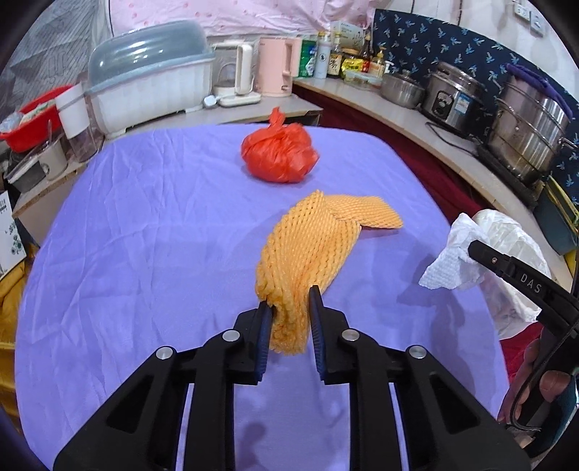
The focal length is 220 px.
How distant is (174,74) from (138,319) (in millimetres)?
596

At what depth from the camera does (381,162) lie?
15.94 inches

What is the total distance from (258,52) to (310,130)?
1.581ft

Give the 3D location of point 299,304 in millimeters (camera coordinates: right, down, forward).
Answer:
(5, 39, 121)

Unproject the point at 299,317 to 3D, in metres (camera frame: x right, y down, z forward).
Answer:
(0.005, 0.045, 0.116)

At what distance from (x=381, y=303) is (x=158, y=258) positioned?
240 millimetres

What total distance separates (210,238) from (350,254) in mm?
158

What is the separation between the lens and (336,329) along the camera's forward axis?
0.268 ft

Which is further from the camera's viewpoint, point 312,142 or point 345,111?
point 345,111

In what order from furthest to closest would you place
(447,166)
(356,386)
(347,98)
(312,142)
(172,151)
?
(347,98), (447,166), (312,142), (172,151), (356,386)

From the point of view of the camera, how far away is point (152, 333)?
0.157 m

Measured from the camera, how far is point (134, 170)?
298 millimetres

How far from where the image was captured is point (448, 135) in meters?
0.574

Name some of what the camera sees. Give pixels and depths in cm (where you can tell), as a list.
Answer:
- orange foam net sleeve [308, 246]
- knotted red plastic bag [279, 156]: 27.8 cm
- purple tablecloth [145, 236]: 22.2 cm

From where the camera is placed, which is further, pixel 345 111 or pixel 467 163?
pixel 345 111

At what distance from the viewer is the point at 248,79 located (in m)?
0.557

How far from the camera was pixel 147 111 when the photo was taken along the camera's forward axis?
462 millimetres

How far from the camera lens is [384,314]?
20.2 cm
